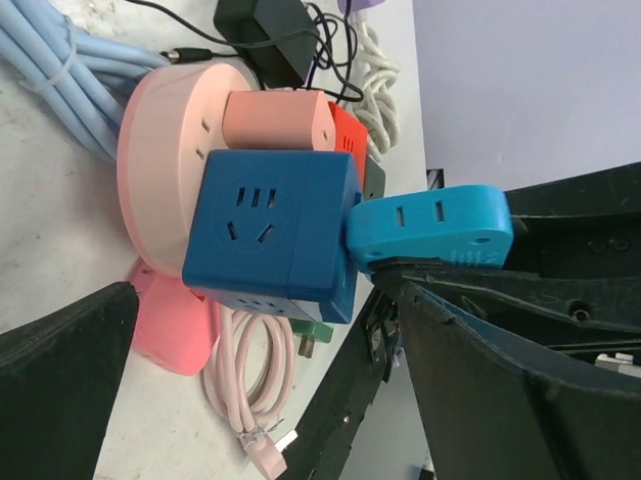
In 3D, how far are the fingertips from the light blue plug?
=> Around 6.3 cm to the light blue plug.
